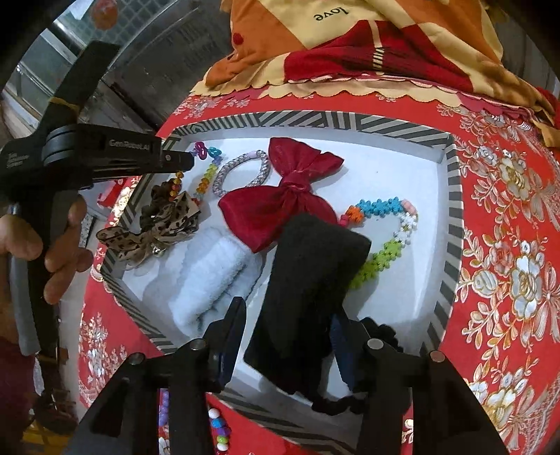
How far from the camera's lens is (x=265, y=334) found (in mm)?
121

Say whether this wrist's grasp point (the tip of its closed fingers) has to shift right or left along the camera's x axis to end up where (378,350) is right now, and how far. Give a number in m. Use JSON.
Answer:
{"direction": "right", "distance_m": 0.036}

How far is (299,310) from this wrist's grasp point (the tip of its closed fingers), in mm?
27

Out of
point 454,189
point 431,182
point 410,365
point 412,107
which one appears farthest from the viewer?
point 412,107

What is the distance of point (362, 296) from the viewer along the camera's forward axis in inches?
5.24

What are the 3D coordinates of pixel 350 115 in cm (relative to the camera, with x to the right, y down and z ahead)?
(5.5, -10.9, 14.6)

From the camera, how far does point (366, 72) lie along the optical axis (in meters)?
0.206

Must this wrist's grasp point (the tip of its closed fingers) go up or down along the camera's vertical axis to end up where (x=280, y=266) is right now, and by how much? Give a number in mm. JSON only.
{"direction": "up", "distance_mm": 27}

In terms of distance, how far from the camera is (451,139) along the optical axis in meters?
0.108

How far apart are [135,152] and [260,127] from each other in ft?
0.473

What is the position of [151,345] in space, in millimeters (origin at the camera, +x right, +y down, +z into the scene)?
(-140, 105, 183)

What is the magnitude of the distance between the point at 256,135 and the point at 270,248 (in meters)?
0.136

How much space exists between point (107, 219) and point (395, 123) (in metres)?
0.434

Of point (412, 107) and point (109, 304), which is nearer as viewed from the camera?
point (412, 107)

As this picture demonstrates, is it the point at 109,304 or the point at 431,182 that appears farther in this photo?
the point at 109,304

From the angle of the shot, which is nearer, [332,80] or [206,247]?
[206,247]

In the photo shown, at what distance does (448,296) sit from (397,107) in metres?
0.208

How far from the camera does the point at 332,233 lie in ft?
0.375

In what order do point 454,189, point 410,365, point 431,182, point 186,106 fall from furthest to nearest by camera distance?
point 186,106 > point 431,182 > point 454,189 > point 410,365

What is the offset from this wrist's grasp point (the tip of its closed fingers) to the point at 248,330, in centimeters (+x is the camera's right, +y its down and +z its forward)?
(-2.6, 2.5, 2.3)

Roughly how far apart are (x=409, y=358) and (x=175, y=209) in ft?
0.671

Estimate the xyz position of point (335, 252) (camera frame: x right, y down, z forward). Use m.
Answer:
(0.027, 0.002, 0.107)

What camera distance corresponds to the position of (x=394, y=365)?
0.062m

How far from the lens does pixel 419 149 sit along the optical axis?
0.140 meters

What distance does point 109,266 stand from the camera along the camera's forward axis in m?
0.216

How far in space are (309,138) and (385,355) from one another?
193 millimetres

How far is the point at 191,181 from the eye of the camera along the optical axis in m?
0.237
